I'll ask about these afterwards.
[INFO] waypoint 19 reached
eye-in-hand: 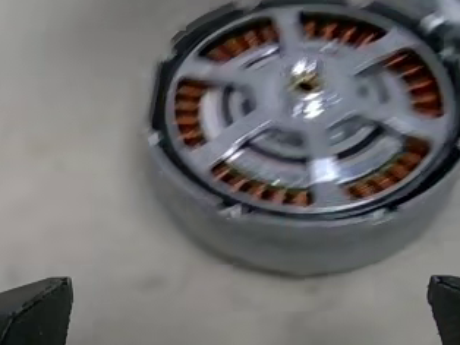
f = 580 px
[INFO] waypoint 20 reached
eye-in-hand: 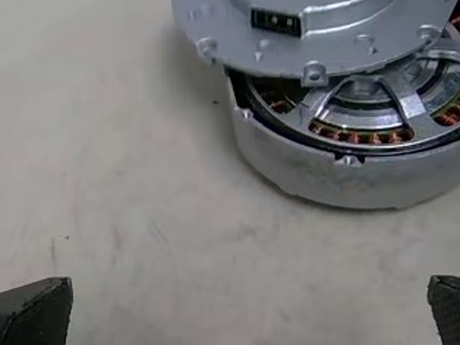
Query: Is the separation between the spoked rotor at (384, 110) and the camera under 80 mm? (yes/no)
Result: No
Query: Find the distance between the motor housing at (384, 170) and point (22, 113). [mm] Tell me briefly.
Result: 127 mm or so.
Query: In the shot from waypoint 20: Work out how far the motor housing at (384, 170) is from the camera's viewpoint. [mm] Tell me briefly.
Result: Estimated at 154 mm.
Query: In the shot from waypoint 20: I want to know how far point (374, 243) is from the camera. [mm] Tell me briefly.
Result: Roughly 167 mm from the viewpoint.
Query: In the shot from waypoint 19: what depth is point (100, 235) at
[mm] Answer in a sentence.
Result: That's 166 mm.
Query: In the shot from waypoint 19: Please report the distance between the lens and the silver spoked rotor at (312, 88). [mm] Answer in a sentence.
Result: The camera is 165 mm from the silver spoked rotor at (312, 88).
